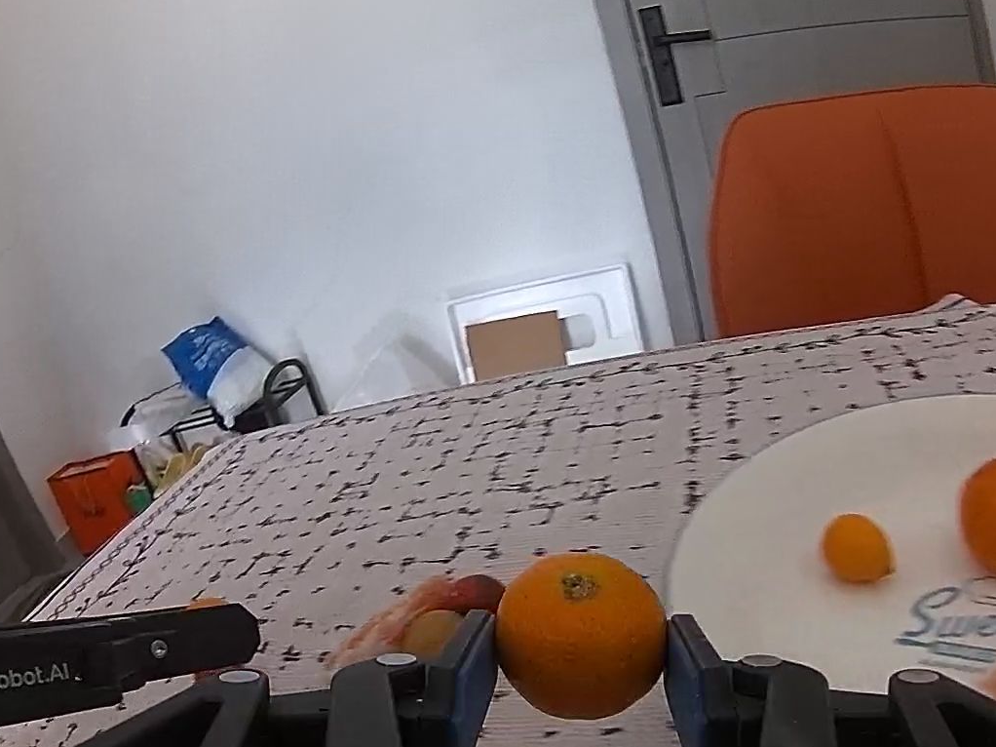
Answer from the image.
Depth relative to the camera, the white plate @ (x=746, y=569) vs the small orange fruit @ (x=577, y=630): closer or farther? farther
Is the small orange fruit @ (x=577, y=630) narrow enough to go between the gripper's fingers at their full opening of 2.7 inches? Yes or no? yes
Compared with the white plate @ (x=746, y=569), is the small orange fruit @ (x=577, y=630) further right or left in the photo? left
